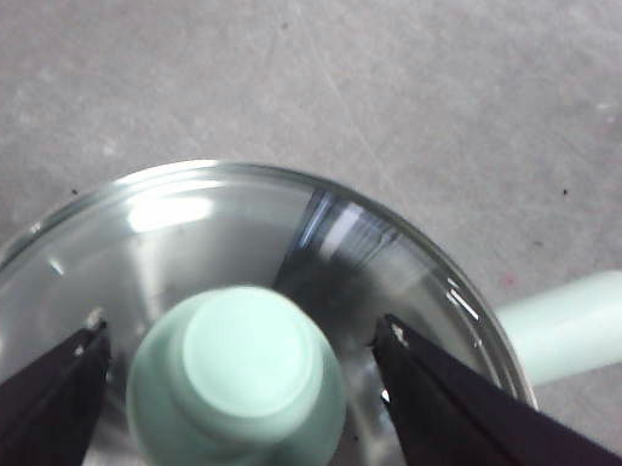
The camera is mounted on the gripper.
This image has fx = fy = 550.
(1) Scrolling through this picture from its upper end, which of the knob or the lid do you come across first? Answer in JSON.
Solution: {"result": "the lid"}
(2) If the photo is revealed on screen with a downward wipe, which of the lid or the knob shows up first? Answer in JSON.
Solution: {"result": "the lid"}
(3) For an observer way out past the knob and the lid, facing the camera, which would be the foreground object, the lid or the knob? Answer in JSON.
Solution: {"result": "the lid"}
